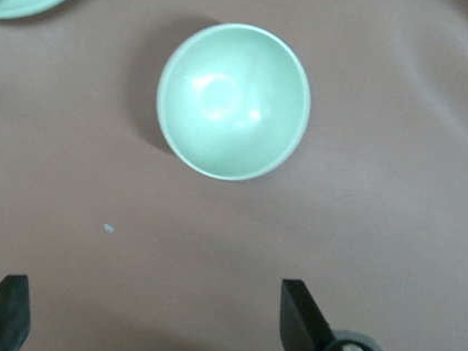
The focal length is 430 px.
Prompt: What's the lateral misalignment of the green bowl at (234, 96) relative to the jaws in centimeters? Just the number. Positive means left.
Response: -6.0

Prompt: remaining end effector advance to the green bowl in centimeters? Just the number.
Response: 25.7

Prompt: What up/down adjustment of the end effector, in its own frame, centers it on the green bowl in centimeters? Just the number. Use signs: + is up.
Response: 8.2

